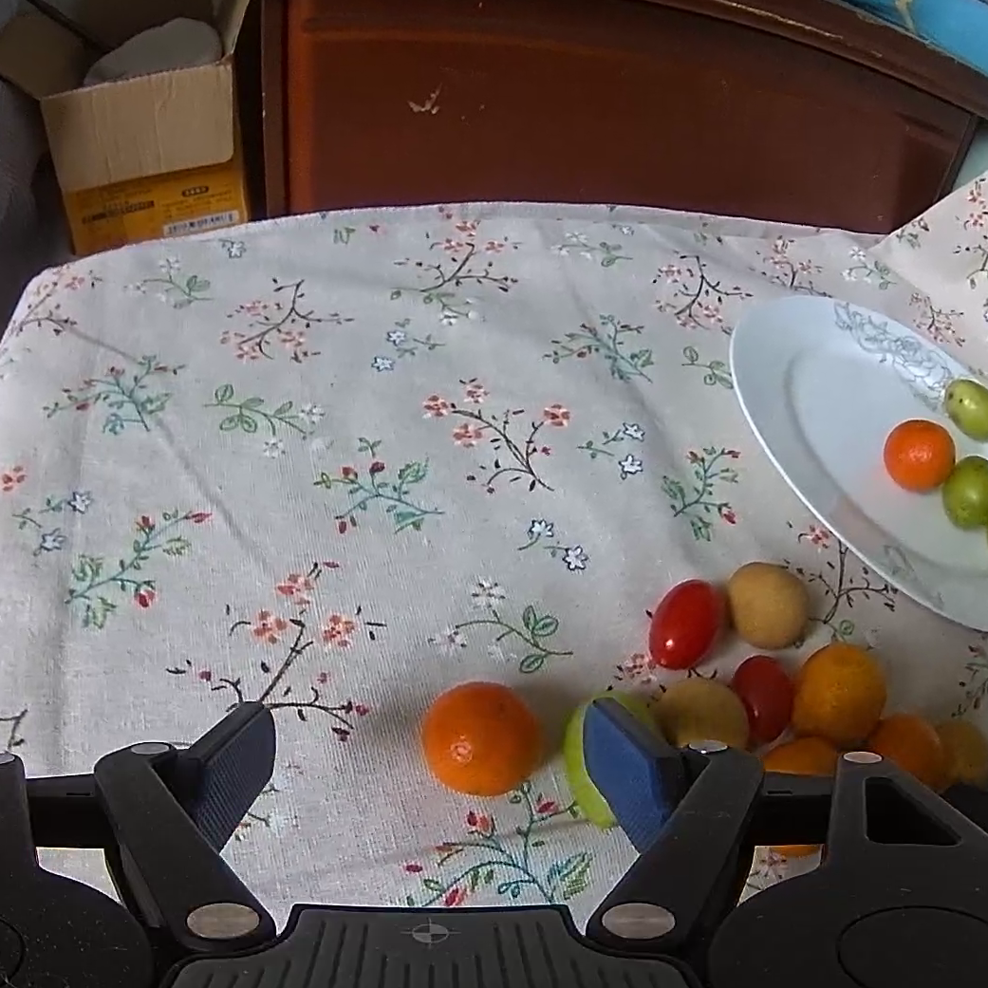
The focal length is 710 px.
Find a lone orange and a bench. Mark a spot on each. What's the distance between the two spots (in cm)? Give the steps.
Lone orange: pixel (482, 739), depth: about 16.6 cm
Bench: pixel (338, 419), depth: about 25.6 cm
Offset across the image: about 10.4 cm
Depth offset = 25.6 - 16.6 = 9.0 cm
Distance = sqrt(offset across the image^2 + depth offset^2) = sqrt(10.4^2 + 9.0^2) = 13.8 cm
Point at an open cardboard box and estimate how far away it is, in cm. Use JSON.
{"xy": [148, 134], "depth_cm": 36.4}
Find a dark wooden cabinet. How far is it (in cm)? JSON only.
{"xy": [600, 98], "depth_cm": 29.4}
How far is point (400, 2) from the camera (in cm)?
24.0
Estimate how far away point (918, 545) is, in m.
0.240
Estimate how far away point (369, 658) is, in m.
0.201
